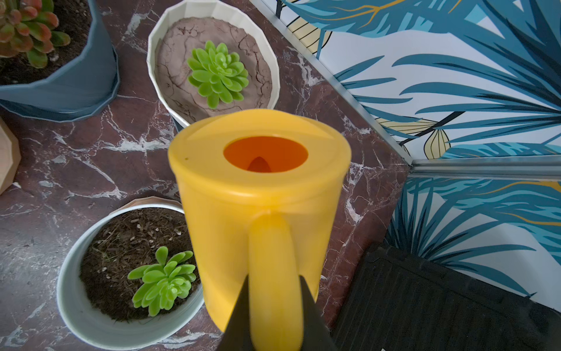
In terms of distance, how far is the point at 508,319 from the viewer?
0.257 m

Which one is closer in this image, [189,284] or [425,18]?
[189,284]

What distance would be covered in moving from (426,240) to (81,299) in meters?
0.635

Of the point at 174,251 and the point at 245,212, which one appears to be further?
the point at 174,251

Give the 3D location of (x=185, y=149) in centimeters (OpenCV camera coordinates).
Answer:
(-4.2, -1.0, 9.1)

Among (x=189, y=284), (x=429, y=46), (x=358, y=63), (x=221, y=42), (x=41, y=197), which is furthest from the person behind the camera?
(x=358, y=63)

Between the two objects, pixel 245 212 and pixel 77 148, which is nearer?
pixel 245 212

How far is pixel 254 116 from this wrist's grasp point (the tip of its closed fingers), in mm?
87

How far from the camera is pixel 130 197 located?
285mm

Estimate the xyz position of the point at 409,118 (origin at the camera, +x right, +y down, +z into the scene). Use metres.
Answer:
(0.311, -0.118, 0.456)

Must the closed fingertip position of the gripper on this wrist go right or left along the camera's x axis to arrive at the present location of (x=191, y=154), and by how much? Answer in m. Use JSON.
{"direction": "left", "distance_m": 0.038}

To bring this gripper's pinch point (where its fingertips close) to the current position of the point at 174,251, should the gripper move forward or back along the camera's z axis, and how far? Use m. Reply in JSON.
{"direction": "forward", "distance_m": 0.135}

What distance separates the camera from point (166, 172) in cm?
30.4

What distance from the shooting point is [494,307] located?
10.62 inches

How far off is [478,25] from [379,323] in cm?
38.0

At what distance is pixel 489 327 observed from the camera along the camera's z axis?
266 millimetres

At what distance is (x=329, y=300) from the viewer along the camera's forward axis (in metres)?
0.438

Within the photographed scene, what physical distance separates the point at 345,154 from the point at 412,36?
13.47 inches

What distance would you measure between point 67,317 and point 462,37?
1.798 feet

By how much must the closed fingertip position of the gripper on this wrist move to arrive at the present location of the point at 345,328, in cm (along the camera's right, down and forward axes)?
(14.5, 25.1, 31.5)

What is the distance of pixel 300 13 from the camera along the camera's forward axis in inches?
14.30

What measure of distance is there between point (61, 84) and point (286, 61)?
322 millimetres

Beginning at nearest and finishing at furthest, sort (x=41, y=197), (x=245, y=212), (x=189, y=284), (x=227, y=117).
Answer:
(x=245, y=212) < (x=227, y=117) < (x=189, y=284) < (x=41, y=197)

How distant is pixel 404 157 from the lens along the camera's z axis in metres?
0.559

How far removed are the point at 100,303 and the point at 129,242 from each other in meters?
0.059

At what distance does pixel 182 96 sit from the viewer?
0.216 m

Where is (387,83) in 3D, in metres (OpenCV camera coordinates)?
(0.230, -0.171, 0.405)
